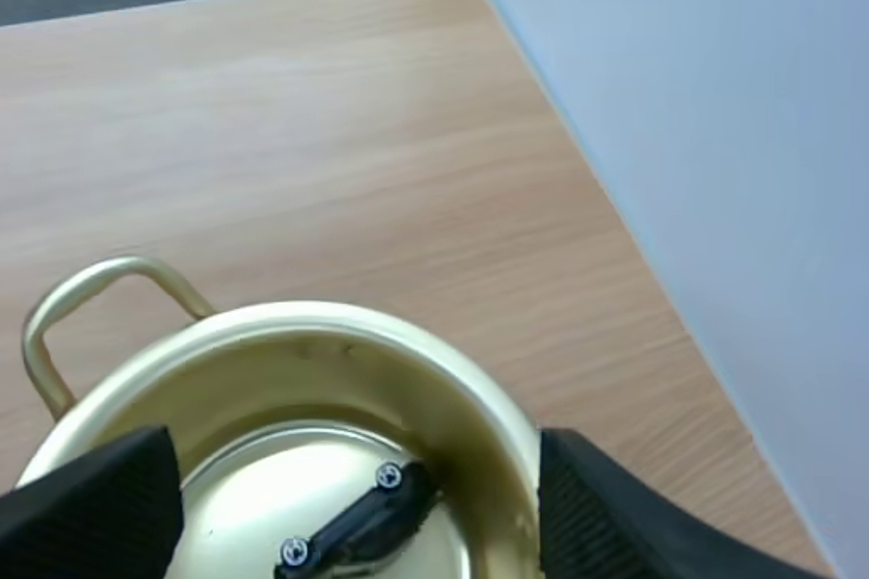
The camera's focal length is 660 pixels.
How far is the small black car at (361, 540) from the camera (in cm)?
23.4
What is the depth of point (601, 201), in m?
0.350
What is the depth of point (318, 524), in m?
0.245
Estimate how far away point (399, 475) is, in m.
0.242
